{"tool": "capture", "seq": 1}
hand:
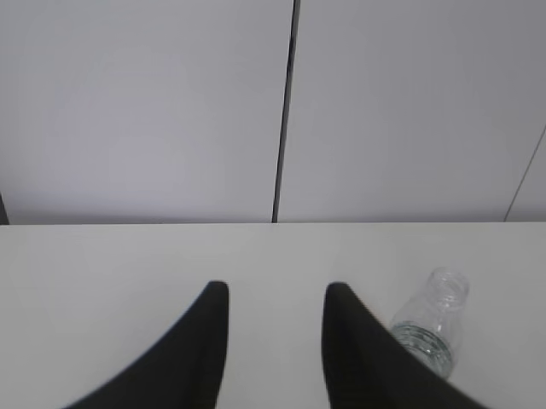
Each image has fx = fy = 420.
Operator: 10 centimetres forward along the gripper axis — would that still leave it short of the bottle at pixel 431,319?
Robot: Yes
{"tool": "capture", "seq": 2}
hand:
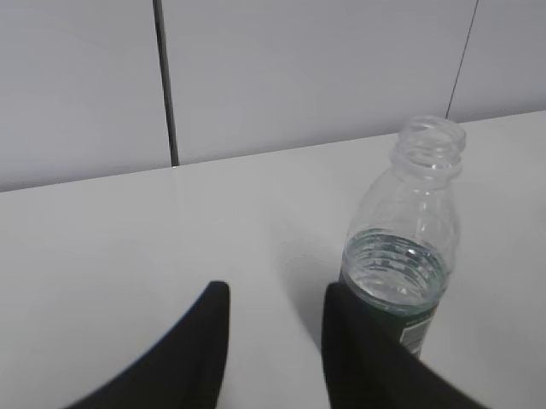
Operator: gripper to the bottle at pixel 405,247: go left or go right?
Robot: Right
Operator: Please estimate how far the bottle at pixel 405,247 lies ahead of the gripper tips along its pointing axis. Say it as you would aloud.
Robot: Nine centimetres
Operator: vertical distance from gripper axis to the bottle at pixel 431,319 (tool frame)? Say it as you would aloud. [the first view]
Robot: Fourteen centimetres down
